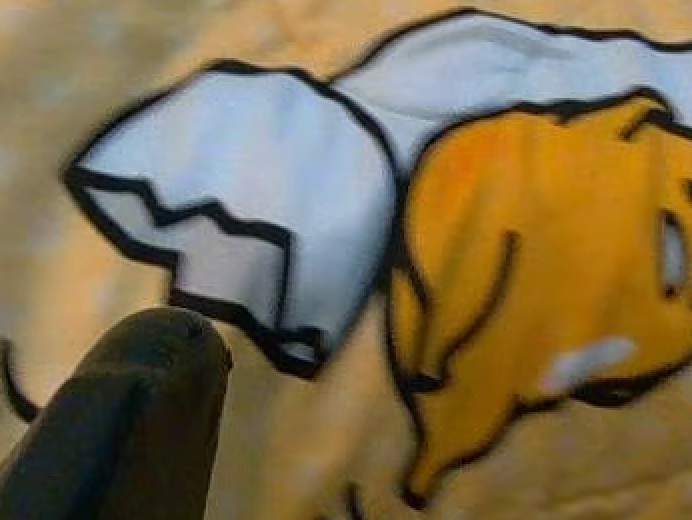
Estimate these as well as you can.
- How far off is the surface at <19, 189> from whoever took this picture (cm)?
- ~24.5 cm
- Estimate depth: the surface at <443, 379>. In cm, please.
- ~27.5 cm
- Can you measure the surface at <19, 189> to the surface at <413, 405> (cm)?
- ~13.9 cm
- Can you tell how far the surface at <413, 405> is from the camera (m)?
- ~0.273 m
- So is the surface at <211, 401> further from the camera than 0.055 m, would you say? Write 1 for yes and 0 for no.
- 1
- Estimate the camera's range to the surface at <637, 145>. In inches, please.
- ~11.9 in
